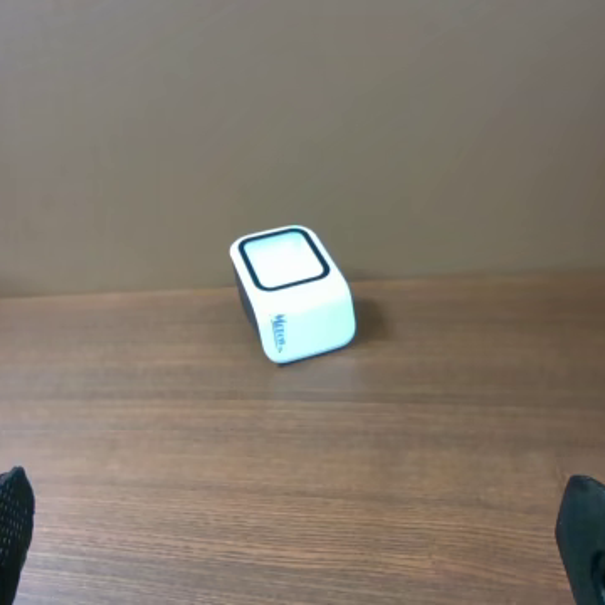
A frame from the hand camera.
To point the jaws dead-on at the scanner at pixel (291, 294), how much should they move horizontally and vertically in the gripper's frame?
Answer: Left 0.2 in, down 4.9 in.
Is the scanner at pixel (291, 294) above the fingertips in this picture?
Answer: Yes.
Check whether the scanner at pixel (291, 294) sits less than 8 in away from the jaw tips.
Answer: No.
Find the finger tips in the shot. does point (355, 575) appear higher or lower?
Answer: Lower.
